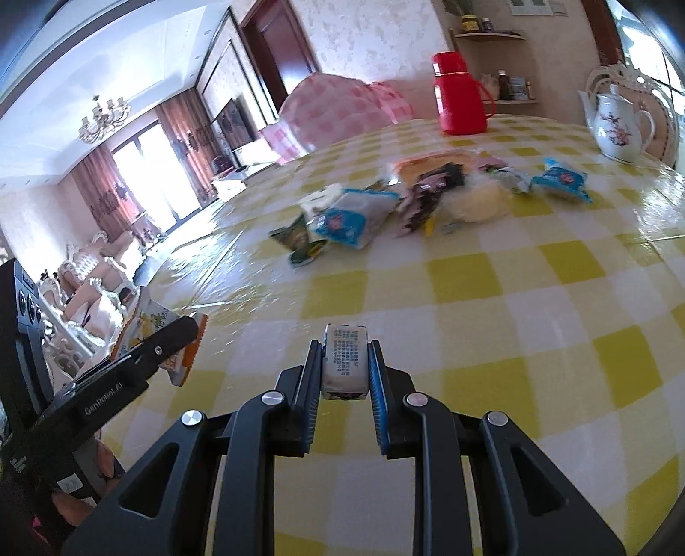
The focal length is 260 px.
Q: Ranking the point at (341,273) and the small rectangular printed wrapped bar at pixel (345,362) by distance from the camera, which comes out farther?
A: the point at (341,273)
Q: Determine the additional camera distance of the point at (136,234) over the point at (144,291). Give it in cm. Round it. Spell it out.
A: three hundred seventy-four centimetres
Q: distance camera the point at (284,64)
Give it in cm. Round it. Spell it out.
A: one hundred seventy-three centimetres
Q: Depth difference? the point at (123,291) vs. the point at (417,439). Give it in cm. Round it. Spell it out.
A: two hundred forty-nine centimetres
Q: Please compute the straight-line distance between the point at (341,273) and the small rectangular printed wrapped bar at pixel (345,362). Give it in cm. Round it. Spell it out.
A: sixteen centimetres
